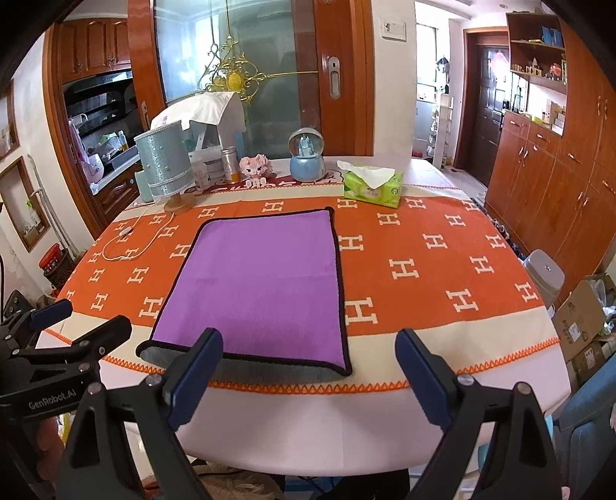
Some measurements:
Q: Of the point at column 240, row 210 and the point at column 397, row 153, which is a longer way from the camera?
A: point at column 397, row 153
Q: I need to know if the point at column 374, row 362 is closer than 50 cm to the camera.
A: yes
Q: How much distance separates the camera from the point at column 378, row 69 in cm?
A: 56.7
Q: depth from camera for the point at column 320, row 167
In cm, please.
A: 61.2
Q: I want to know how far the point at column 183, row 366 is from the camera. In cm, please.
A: 8.2
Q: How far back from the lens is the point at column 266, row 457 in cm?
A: 19.0
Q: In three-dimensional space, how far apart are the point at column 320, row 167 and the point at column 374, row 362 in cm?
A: 52.5
